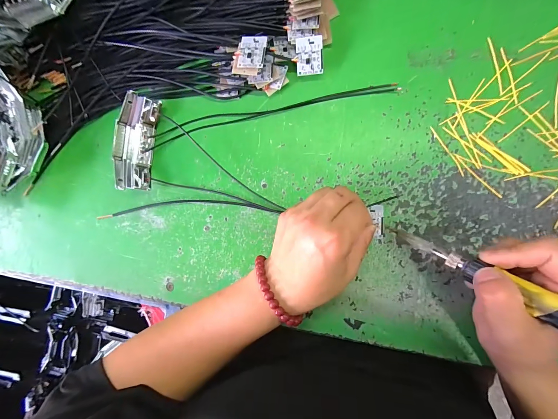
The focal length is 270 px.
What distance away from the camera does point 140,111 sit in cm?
28.4

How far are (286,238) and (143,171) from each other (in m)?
0.18

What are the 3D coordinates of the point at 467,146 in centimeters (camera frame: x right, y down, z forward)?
(17.4, -5.8, 24.8)

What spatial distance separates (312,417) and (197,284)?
0.17 meters

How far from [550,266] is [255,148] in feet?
0.81

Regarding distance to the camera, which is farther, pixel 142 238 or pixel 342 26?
pixel 142 238

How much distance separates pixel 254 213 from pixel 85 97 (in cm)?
23.0

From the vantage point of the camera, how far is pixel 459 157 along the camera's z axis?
0.25 metres

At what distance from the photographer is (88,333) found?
0.56m

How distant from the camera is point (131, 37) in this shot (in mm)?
288

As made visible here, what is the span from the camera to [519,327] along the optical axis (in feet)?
0.56

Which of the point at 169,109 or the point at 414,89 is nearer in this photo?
the point at 414,89

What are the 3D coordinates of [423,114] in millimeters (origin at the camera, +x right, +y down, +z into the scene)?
(137, -90, 255)

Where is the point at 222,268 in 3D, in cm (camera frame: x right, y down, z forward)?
(-6.0, 6.2, 28.6)

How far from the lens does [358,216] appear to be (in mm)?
211

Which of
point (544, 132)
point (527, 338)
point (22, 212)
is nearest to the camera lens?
point (527, 338)

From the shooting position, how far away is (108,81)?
0.959 feet

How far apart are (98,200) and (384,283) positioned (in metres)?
0.32

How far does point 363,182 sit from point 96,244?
304mm

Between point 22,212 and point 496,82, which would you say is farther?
point 22,212

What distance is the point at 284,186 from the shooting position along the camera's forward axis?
0.28 metres

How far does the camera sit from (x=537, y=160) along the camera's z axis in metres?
0.24

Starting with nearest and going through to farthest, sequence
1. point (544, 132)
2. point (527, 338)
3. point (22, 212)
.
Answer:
point (527, 338) < point (544, 132) < point (22, 212)
